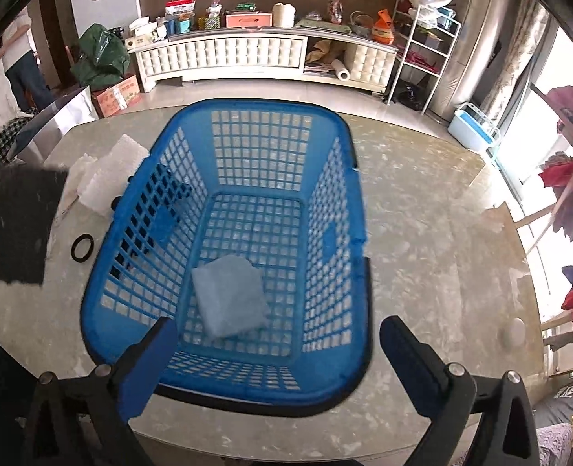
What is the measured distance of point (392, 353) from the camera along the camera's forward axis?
87 mm

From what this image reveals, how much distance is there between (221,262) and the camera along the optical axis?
27.4 cm

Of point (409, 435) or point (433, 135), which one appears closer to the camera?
point (409, 435)

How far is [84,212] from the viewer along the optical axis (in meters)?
0.309

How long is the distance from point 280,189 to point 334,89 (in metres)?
1.448

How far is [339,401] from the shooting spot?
106mm

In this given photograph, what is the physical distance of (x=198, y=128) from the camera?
246 mm

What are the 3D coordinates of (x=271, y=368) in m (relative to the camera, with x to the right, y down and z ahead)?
(-0.014, 0.130, 0.207)

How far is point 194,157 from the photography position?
0.868ft

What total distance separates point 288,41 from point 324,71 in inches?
13.23

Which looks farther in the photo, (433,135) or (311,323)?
(433,135)

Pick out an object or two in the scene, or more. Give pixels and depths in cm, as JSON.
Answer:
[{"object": "basket", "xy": [239, 126], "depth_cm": 25.9}, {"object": "folded pale blue cloth", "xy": [229, 295], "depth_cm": 25.2}]

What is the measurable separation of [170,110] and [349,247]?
51.9 centimetres

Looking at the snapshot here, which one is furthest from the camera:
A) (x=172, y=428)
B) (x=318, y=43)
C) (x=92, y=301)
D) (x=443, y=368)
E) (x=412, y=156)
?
(x=318, y=43)

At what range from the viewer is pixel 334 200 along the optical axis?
0.213 meters

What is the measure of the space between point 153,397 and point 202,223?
0.226 metres

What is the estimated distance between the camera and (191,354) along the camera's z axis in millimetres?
221

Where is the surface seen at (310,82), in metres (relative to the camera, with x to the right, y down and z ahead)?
(0.169, -1.037, 1.430)
